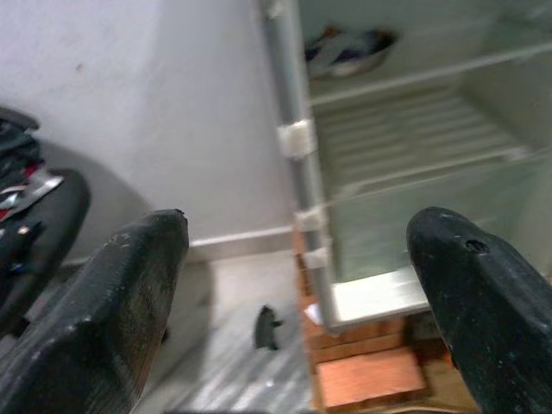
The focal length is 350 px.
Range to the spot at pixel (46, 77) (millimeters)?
approximately 780 mm
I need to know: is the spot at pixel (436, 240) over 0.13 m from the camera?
no
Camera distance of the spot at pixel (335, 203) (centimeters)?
approximately 58.6 cm
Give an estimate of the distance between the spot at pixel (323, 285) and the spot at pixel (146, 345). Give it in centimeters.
approximately 53.2 cm
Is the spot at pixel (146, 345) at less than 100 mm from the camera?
yes
